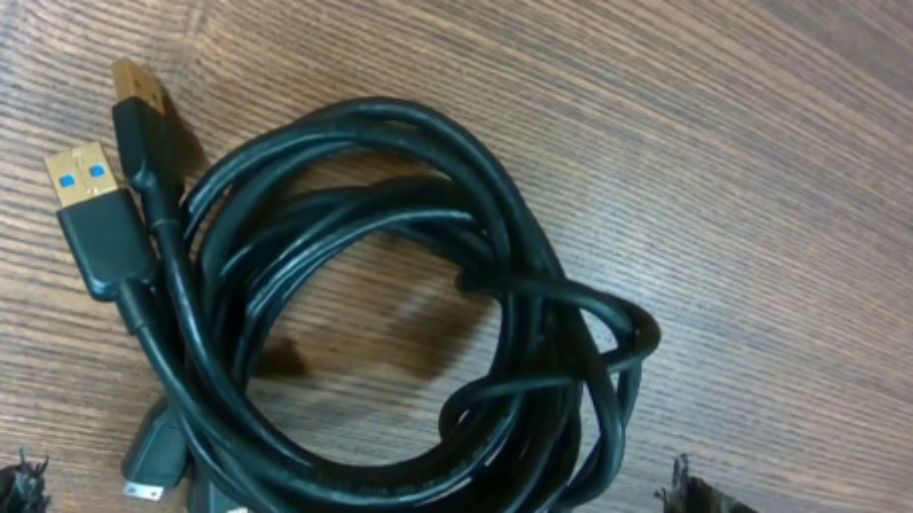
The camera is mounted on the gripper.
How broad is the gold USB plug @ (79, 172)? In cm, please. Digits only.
1.2
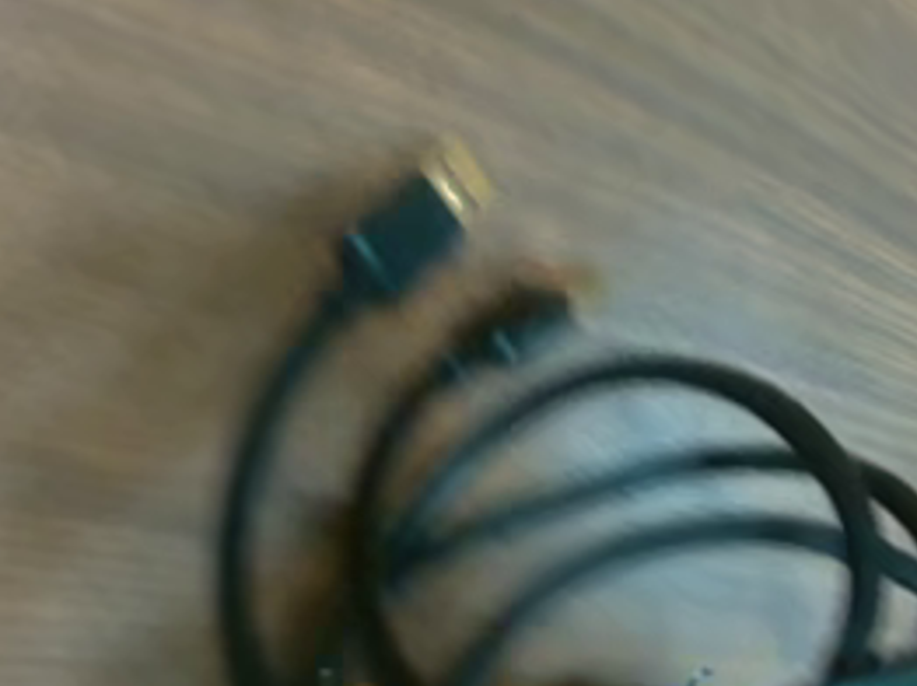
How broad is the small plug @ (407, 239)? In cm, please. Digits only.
1.4
